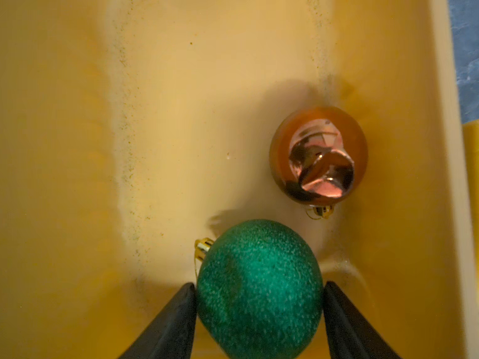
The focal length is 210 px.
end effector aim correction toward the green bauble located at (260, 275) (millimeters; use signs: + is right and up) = (-5, 25)
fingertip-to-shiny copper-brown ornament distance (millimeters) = 68
